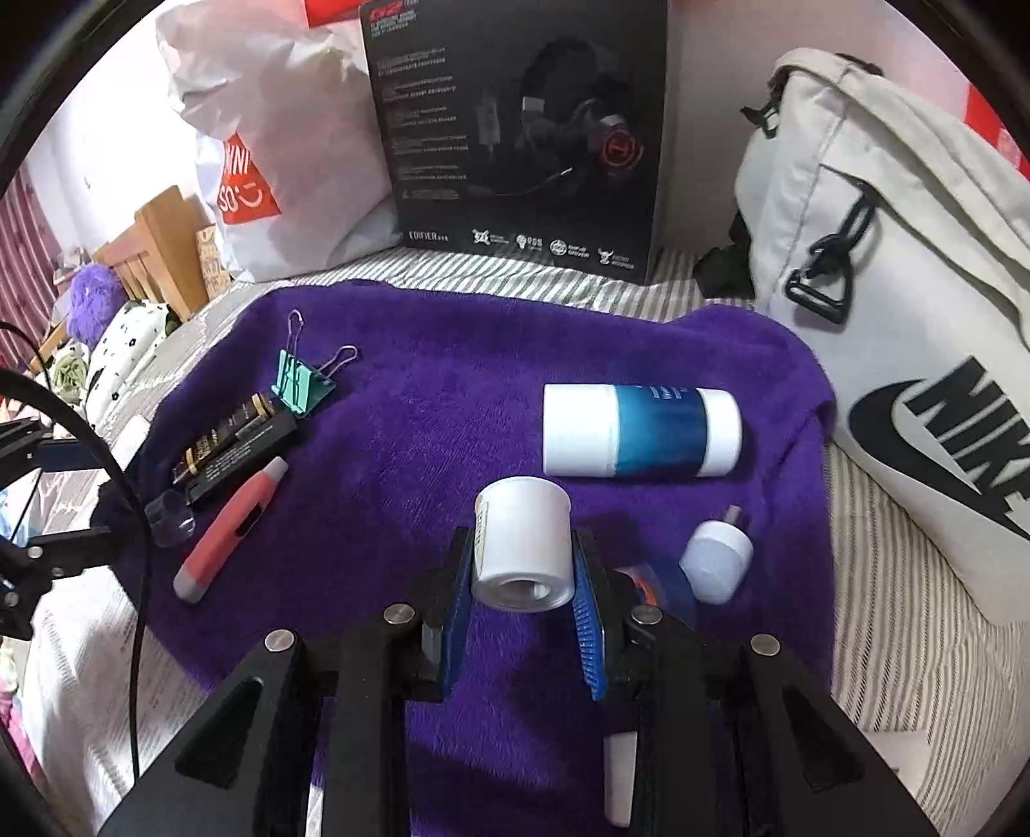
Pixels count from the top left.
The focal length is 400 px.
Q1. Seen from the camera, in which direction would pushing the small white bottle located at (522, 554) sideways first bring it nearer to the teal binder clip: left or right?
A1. left

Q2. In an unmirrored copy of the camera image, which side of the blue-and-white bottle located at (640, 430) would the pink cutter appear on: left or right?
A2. left

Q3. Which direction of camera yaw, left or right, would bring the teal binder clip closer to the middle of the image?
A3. left

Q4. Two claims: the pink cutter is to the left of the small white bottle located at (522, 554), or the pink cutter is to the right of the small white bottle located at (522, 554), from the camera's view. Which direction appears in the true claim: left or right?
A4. left

